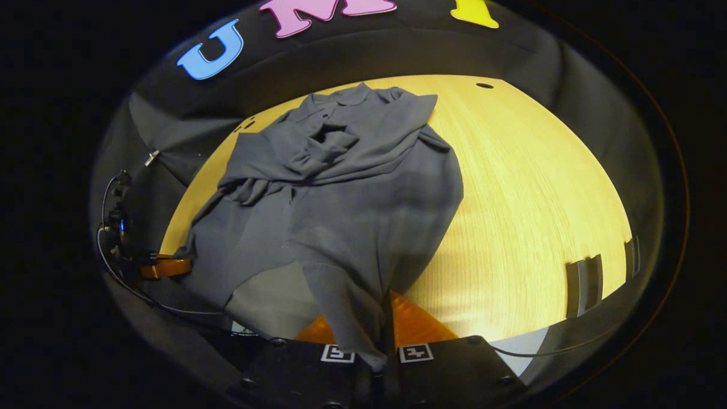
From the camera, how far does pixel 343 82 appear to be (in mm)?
572

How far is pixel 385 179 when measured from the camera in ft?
0.80

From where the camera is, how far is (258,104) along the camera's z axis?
62.7cm

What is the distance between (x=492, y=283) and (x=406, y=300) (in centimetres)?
9.1

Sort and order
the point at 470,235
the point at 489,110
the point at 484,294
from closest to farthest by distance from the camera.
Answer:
the point at 484,294, the point at 470,235, the point at 489,110

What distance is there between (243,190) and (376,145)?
23.3 centimetres

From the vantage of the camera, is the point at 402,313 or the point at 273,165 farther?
the point at 273,165

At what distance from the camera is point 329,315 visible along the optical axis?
0.10m

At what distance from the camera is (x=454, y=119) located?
299 mm

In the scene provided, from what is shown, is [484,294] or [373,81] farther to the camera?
[373,81]

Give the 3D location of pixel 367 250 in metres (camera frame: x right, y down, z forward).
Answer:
(0.004, 0.052, 0.183)

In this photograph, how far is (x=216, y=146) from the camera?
0.62m

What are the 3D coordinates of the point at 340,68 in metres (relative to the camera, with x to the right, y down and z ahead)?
(-0.084, -0.529, 0.496)

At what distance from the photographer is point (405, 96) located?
0.30 metres

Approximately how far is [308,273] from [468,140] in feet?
1.00

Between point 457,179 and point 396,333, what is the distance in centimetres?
19.2

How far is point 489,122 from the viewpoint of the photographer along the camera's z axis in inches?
10.78

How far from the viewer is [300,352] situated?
0.06 meters

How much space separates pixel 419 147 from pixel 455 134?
0.257 ft

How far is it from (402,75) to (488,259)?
69.5cm

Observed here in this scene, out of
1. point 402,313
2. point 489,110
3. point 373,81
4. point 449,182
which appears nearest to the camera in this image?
point 402,313

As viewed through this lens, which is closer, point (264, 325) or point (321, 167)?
point (264, 325)

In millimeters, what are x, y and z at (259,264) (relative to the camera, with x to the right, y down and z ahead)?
(-134, 85, 210)
